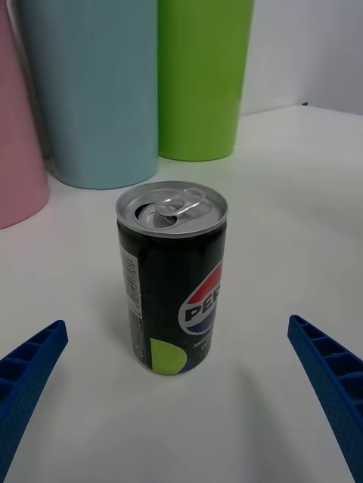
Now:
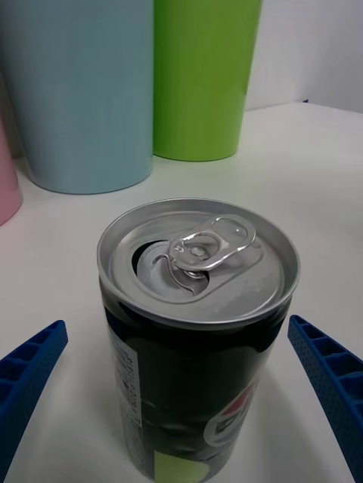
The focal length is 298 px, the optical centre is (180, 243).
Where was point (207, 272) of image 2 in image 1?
[176, 217]
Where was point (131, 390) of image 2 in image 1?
[135, 290]
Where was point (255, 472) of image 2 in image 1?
[220, 367]
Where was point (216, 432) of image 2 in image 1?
[186, 320]
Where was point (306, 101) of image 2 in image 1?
[305, 104]
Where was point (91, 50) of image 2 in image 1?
[107, 73]
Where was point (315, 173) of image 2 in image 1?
[300, 170]
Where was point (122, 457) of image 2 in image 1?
[131, 358]
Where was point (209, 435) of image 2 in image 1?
[182, 321]
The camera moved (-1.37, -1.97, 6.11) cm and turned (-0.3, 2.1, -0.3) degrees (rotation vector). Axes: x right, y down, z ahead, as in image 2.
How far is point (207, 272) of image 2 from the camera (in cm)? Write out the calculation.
Same point in image 1: (176, 217)
Lens distortion: small
Without the rotation = (176, 217) rotated by (0.3, -2.1, 0.3) degrees = (165, 215)
Parallax in y = 215 - 272 = -57 px
Pixels from centre = 215 - 243 = -28 px
Depth = (focal length · move down - pixels from centre · move ahead) / parallax = (298 · (-1.97) - (-28) · 6.11) / (-57) = (-587.06 - (-171.08)) / (-57) = -415.98 / (-57) = 7.3 cm
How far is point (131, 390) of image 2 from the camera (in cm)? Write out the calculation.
Same point in image 1: (135, 290)
Lens distortion: small
Without the rotation = (135, 290) rotated by (0.3, -2.1, 0.3) degrees = (124, 288)
Parallax in y = 288 - 390 = -102 px
Pixels from centre = 288 - 243 = 45 px
Depth = (focal length · move down - pixels from centre · move ahead) / parallax = (298 · (-1.97) - 45 · 6.11) / (-102) = (-587.06 - 274.95) / (-102) = -862.01 / (-102) = 8.5 cm
